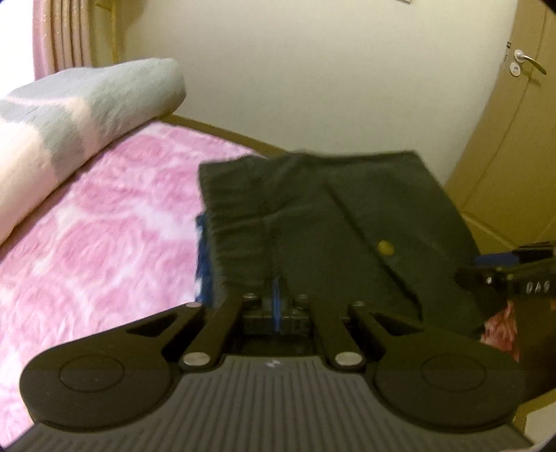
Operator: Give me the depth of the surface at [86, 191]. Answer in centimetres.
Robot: 34.3 cm
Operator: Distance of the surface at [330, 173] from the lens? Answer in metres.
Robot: 0.229 m
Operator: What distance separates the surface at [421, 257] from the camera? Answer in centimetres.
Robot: 19.7 cm
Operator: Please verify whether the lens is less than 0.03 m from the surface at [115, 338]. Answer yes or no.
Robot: no
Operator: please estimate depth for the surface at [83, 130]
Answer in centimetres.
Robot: 32.8 cm
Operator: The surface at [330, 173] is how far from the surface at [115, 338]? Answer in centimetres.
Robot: 21.0 cm
